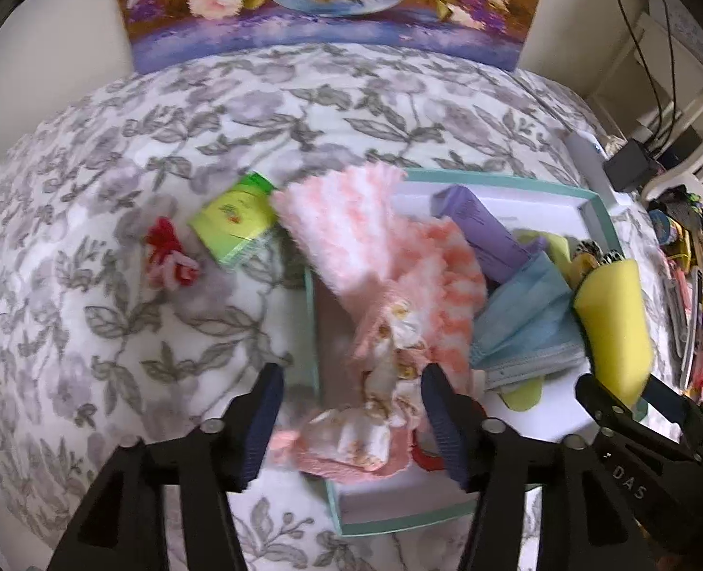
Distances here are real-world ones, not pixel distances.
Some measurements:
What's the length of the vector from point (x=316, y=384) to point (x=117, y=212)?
about 246 millimetres
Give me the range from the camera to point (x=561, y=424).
about 176 millimetres
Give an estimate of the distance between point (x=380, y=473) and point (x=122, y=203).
about 304 millimetres
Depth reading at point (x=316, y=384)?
about 167 millimetres
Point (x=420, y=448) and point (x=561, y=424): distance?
about 131 millimetres
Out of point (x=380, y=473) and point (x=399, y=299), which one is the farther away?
point (x=399, y=299)
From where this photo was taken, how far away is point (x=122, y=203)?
about 214 millimetres
